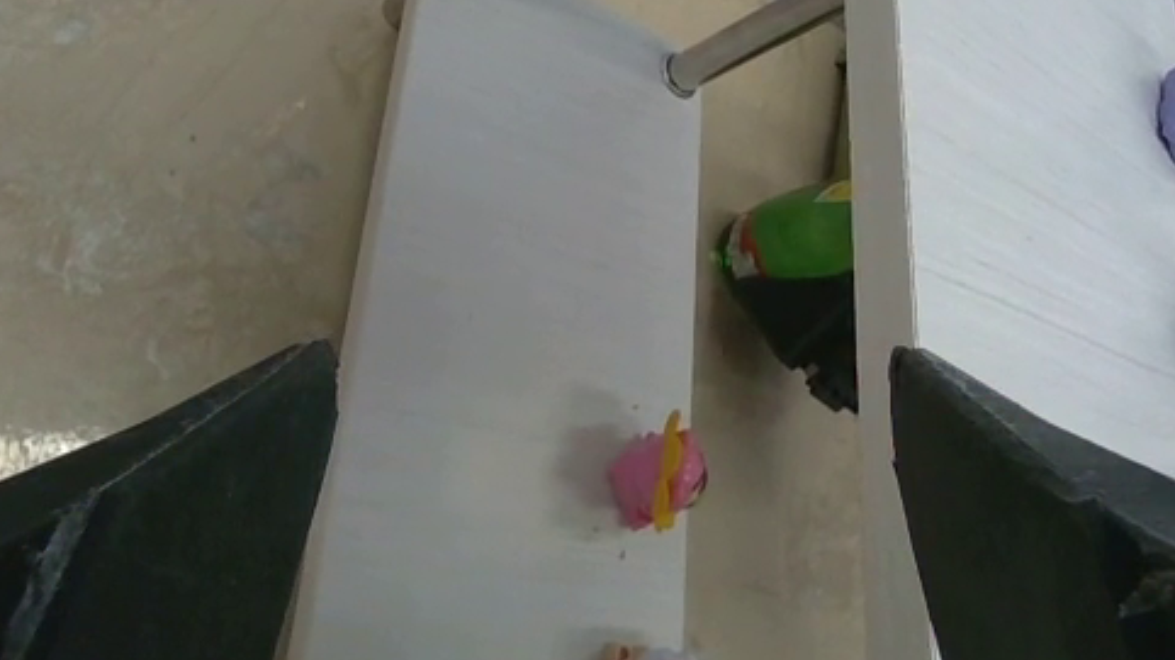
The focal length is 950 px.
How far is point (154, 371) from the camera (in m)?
0.414
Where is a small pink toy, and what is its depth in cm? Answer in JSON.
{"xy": [658, 473], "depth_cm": 44.7}
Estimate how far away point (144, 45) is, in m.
0.449
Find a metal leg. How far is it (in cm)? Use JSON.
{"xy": [816, 3], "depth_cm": 50.5}
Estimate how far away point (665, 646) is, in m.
0.473
